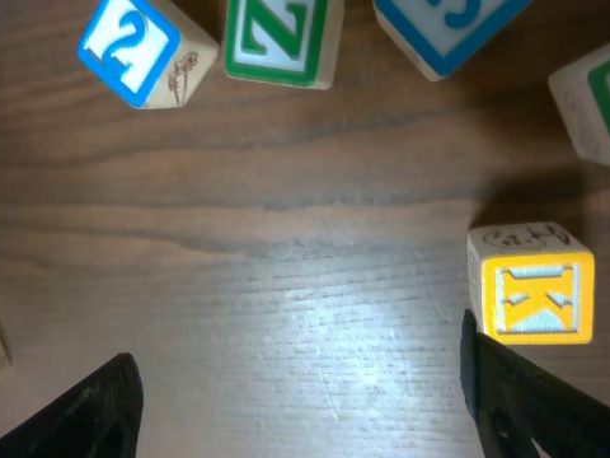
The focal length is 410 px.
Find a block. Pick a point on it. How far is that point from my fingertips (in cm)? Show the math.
Where the fingertips would meet: pixel (287, 378), depth ≈ 9.5 cm
Block: pixel (530, 266), depth ≈ 12.2 cm
Ahead = object depth - fingertip depth = 12.2 - 9.5 = 2.7 cm
Right of the fingertips ≈ 7.2 cm
Down from the fingertips ≈ -2.3 cm
Total distance = sqrt(ahead^2 + right^2 + down^2) = sqrt(2.7^2 + 7.2^2 + (-2.3)^2) = 8.0 cm
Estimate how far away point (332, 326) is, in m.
0.179
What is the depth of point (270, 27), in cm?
12.0
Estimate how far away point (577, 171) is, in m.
0.139
